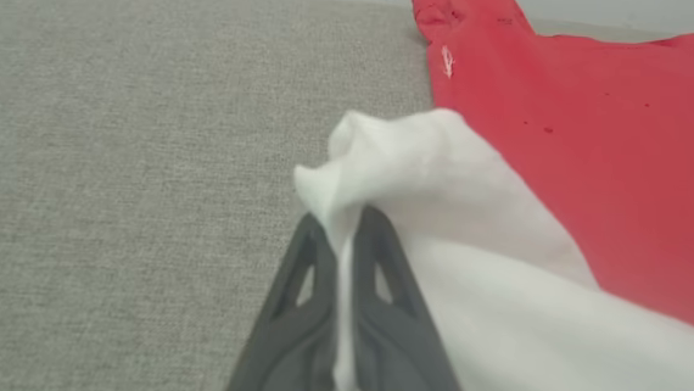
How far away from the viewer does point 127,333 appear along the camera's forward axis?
6.35 inches

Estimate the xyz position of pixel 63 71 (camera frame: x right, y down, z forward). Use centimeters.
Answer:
(-12.4, -5.4, 25.9)

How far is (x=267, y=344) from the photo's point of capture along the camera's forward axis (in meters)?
0.07

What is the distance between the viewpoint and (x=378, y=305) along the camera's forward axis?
0.267ft

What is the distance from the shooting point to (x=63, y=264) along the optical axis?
176mm

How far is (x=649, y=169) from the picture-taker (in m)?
0.24

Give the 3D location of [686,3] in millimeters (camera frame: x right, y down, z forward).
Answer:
(314, -179, 534)

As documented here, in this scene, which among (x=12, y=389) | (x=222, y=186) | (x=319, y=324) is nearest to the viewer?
(x=319, y=324)

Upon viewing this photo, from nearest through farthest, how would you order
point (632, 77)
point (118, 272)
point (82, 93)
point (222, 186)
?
1. point (118, 272)
2. point (222, 186)
3. point (82, 93)
4. point (632, 77)

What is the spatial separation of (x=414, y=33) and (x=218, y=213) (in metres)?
0.18

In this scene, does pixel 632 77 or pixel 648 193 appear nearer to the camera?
pixel 648 193

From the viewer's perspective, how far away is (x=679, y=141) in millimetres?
257

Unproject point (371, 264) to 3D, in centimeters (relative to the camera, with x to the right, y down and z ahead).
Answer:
(0.4, 1.0, 9.0)

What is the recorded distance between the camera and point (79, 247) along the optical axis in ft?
0.60

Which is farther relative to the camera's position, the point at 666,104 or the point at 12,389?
the point at 666,104

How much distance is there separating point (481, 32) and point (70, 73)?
0.635 feet

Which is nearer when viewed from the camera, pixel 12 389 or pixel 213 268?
pixel 12 389

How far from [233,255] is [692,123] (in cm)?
22.0

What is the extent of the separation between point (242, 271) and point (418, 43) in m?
0.18

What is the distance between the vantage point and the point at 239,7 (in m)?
0.34

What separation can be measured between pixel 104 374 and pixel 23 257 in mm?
51

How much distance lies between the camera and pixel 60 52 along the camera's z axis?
272 millimetres
